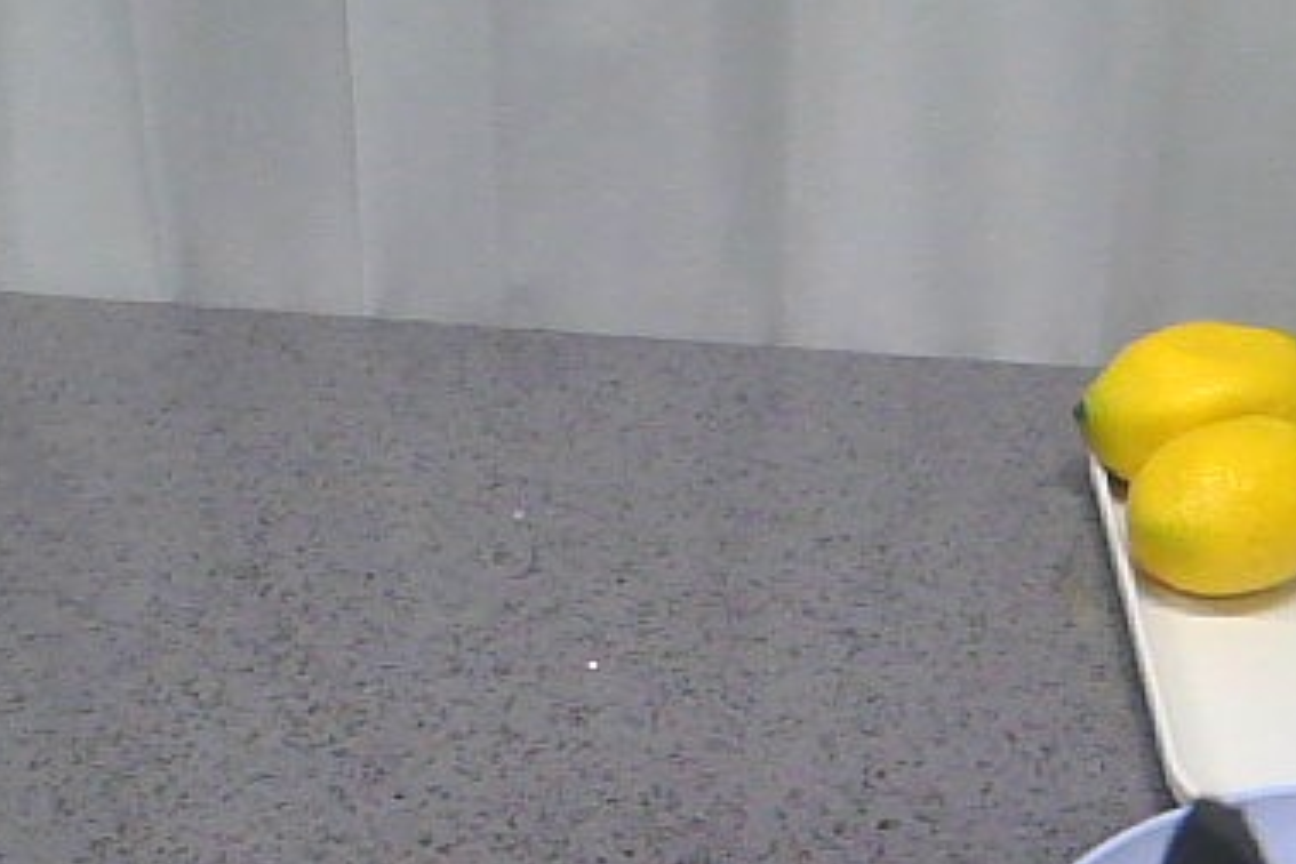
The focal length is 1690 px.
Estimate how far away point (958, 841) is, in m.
0.436
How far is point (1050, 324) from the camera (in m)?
0.723
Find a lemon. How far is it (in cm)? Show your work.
Location: (1239, 502)
Edge pixels: (1234, 420), (1234, 594)
Span in the image = 594 - 420 = 174 px
Physical span ≈ 5.6 cm
Depth = focal length × physical span / span in the image = 1690 × 5.6 / 174 = 54.4 cm
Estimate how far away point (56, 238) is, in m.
0.732
